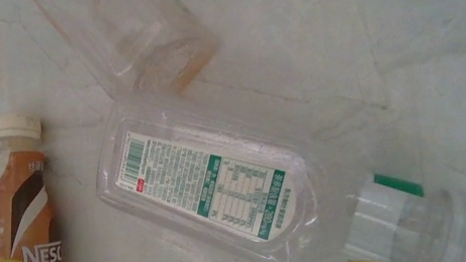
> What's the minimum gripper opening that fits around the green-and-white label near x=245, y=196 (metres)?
0.027 metres
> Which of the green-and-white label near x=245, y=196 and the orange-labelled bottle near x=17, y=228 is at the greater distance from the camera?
the orange-labelled bottle
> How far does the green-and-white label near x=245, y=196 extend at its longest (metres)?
0.076 metres
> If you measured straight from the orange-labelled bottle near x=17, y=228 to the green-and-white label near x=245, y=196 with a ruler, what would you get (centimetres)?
15.6 centimetres
